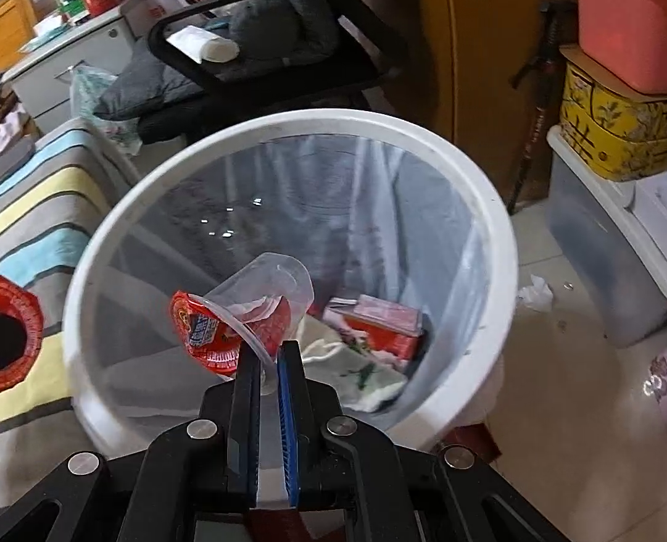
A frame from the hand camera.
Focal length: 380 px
> What distance is point <177, 435> from the camera at?
7.1 cm
> does the camera sit more than 20 cm from point <458, 55>
(yes/no)
yes
> Quick one: depth of point <26, 199>?
26.9 cm
> In this picture, how far from the camera is point <463, 288>?
19.4 cm
